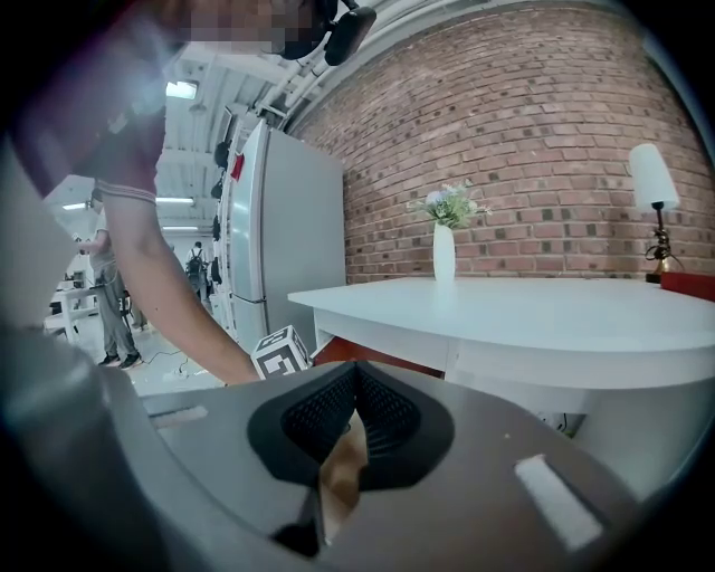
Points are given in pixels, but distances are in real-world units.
Q1. What is the direct line distance between the point at (308, 162) and the point at (280, 144)? No need to be exact.
A1. ~17 centimeters

Q2. Length of the straight line joining the point at (394, 412) and the point at (466, 254)? No need to be exact.
A2. ~71 centimeters

Q3. Estimate the distance from the camera to the point at (310, 210). No need to be exact.
A3. ~80 centimeters

